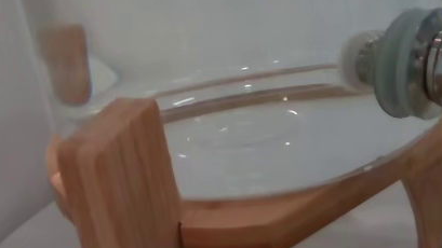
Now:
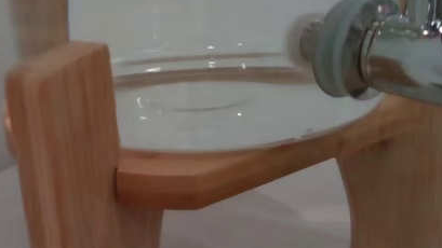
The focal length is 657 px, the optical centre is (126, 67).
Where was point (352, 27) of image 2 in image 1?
[413, 48]
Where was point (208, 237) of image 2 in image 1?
out of view
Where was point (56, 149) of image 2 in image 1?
[120, 221]
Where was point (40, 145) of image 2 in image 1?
[103, 220]
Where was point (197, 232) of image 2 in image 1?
out of view
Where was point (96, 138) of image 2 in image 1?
[157, 199]
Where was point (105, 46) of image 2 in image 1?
[154, 102]
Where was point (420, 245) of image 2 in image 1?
out of view
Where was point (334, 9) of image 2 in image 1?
[389, 28]
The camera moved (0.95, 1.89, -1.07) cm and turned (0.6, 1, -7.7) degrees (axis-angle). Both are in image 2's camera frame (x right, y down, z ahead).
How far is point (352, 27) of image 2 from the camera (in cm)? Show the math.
Match in image 1: (413, 48)
Lens distortion: small
Corrected for the turn = (413, 48) rotated by (-0.6, -1, 7.7) degrees = (399, 93)
Disparity in y = 93 − 27 = 66 px
Pixels from centre = 93 − 67 = 26 px
Depth = (focal length × move down − pixels from centre × move ahead) ÷ disparity = (657 × 1.89 − 26 × (-1.07)) ÷ 66 = (1241.73 − (-27.82)) ÷ 66 = 1269.55 ÷ 66 = 19.2 cm
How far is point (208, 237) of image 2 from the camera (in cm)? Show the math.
Match in image 1: out of view, so can't triangulate
Depth ≈ 35.1 cm
